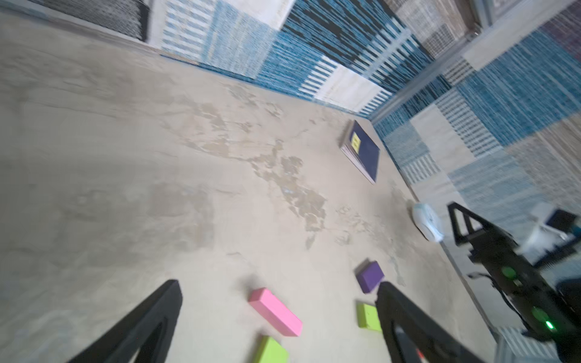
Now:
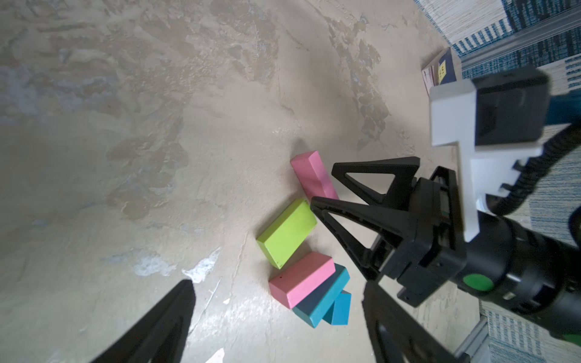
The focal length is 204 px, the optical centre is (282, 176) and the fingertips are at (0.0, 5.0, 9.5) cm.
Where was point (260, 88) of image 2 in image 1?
[204, 252]
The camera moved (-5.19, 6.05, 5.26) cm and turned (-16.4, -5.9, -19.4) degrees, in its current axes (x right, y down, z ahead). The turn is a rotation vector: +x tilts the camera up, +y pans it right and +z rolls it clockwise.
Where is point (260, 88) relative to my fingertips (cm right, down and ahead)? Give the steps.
Same point in image 1: (204, 252)
Lens distortion: small, but non-square pixels can throw off triangulation
Depth by eye ≈ 19.2 cm
Right of the camera ≈ -2.1 cm
Down from the camera ≈ -7.8 cm
From the fingertips = (right, down, depth) − fingertips = (-2.1, -7.8, 19.2) − (0.0, 5.0, 9.5) = (-2.1, -12.8, 9.7) cm
Between the fingers? no
